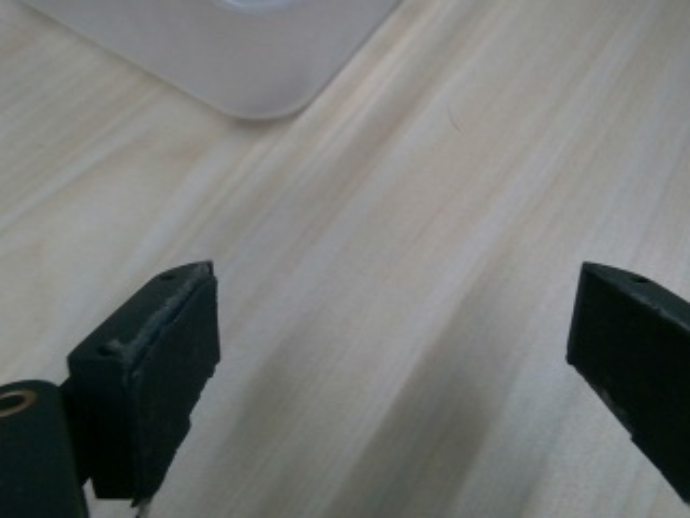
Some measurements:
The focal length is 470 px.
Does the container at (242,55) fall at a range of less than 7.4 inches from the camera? yes
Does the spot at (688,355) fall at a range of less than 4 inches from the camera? yes
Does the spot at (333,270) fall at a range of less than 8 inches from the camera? yes
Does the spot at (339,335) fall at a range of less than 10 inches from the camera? yes
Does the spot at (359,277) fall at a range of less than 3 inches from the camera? no
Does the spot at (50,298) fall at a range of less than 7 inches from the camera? yes
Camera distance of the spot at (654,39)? 7.1 inches
